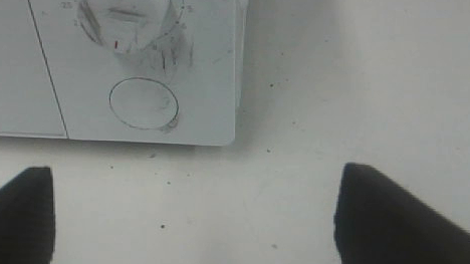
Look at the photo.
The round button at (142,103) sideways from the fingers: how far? About 2.5 cm left, I think.
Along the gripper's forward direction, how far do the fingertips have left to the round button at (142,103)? Approx. 13.4 cm.
